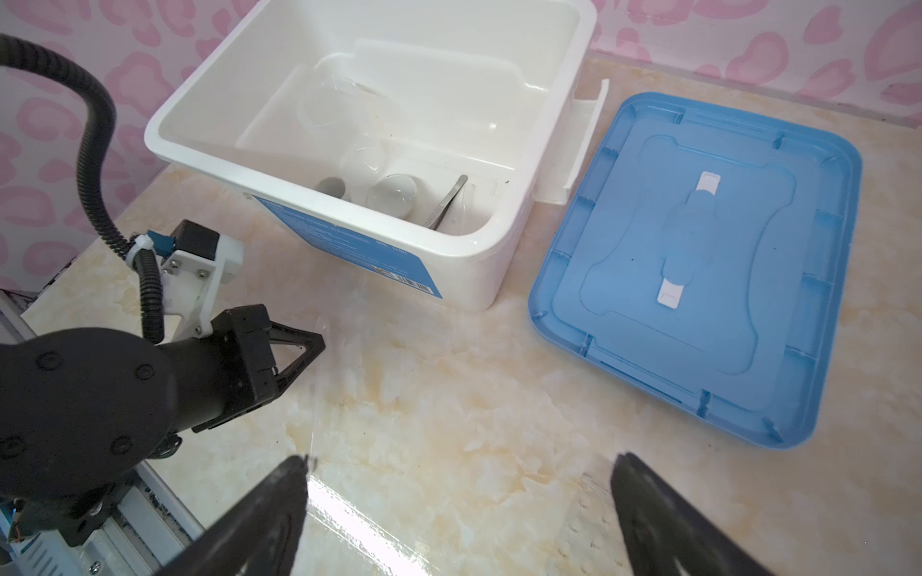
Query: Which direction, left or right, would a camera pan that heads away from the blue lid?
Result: Left.
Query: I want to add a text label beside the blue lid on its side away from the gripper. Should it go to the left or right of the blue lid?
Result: Right.
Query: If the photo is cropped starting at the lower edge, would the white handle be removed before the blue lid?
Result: No.
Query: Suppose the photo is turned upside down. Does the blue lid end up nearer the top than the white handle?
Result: Yes.
